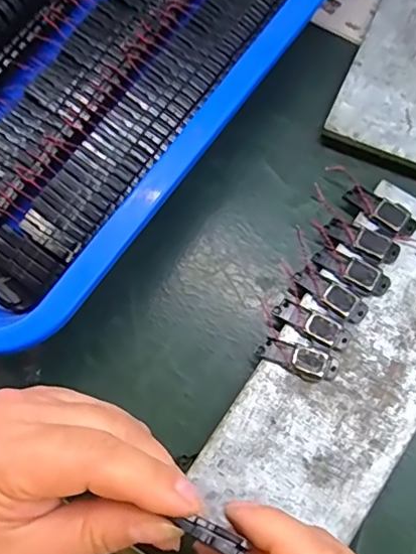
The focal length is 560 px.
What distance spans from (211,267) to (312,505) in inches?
5.07

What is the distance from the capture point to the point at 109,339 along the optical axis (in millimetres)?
286

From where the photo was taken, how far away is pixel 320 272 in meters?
0.284

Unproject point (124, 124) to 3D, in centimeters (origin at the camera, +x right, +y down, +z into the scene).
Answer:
(-4.4, -7.8, 30.7)

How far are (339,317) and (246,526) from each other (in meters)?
0.123

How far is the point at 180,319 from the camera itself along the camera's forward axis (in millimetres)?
289

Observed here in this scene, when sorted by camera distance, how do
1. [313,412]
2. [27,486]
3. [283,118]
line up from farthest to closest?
[283,118]
[313,412]
[27,486]

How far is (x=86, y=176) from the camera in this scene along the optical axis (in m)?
0.296

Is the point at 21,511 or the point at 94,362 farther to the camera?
the point at 94,362

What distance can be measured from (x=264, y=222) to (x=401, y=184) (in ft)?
0.245

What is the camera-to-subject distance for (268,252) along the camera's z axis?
0.985ft

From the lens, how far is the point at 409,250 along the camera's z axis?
0.949 ft

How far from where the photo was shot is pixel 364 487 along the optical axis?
0.249m

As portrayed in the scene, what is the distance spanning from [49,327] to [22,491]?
8.7 centimetres

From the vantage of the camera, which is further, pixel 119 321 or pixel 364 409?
pixel 119 321

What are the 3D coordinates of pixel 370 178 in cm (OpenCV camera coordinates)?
(8.6, -5.1, 30.8)

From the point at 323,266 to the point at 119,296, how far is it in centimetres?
10.6

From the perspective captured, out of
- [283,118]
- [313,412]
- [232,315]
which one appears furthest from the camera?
[283,118]

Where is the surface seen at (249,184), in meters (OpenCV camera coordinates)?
(0.022, -0.048, 0.313)

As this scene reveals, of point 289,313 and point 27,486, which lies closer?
point 27,486

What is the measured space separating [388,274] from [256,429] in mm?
103

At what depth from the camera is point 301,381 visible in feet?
0.876

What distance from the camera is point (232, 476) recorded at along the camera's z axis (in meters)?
0.252
